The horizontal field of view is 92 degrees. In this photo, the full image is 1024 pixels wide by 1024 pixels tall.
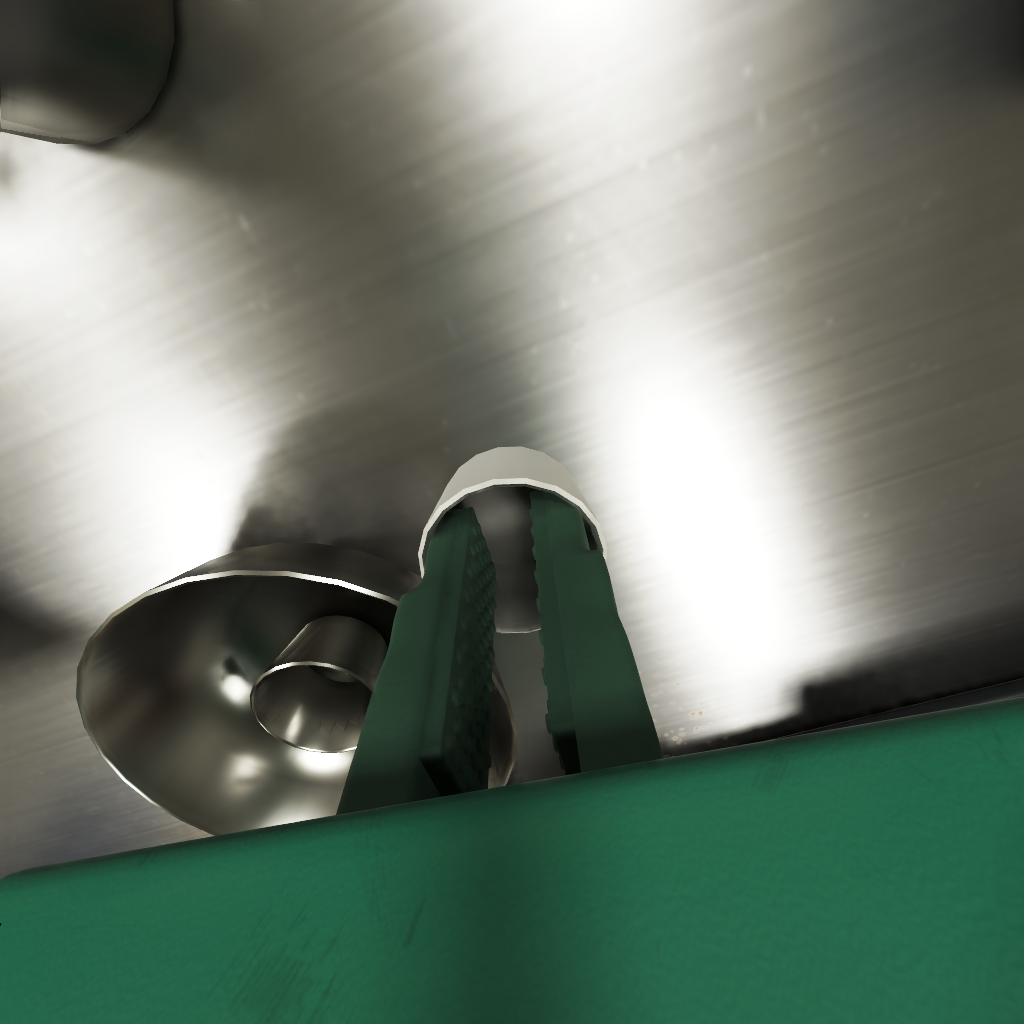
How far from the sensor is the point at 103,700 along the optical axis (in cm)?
23.0

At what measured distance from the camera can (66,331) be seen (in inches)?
8.13

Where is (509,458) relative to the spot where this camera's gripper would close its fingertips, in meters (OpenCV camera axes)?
(-0.001, -0.011, -0.022)

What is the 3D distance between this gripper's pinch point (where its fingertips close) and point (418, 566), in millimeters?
133

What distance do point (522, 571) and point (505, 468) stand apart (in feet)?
0.139

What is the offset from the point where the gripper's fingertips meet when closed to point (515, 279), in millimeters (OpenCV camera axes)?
(1, -91, 52)

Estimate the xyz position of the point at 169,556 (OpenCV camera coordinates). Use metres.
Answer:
(-0.180, 0.023, 0.261)

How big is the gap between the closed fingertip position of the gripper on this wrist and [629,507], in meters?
0.118

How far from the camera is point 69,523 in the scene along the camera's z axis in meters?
0.250

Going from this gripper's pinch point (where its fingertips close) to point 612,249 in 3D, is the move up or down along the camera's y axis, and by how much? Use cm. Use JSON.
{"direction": "up", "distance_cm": 10.0}

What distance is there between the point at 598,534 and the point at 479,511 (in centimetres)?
3.9

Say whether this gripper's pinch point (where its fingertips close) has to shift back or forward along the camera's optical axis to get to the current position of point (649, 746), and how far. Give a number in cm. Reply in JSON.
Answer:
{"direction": "back", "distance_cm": 8.7}

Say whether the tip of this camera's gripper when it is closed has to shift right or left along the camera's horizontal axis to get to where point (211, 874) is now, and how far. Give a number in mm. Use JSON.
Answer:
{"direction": "left", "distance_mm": 28}

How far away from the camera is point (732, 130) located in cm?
17.6

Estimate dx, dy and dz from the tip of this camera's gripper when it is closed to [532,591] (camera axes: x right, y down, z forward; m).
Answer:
(0.006, 0.025, -0.006)

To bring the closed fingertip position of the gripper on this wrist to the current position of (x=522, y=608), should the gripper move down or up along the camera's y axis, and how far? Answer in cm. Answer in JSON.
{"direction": "down", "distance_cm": 2.9}

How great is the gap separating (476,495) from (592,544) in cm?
3.6

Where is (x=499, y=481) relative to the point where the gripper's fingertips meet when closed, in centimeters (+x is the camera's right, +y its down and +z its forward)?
(-0.3, -0.5, -3.7)

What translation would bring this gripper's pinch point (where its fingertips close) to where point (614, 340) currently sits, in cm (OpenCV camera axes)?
(4.3, -7.0, 6.4)

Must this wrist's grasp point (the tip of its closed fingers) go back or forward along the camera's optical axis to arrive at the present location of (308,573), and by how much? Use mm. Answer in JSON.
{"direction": "forward", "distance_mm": 42}
